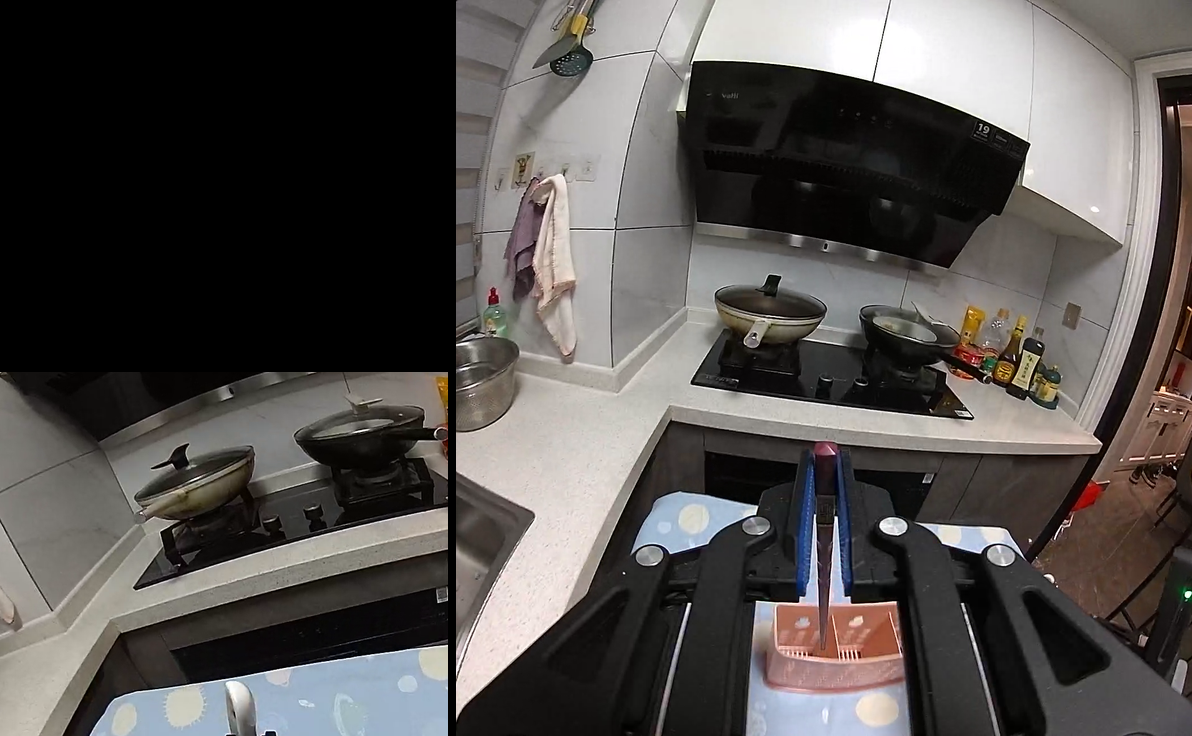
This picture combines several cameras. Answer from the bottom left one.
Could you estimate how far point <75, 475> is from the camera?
106.0 centimeters
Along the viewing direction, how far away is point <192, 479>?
87.1 centimeters
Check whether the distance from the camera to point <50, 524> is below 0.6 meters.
no
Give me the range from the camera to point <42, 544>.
85.2 centimeters
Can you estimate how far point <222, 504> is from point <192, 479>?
10.1 centimeters
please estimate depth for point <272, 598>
71.6 centimeters
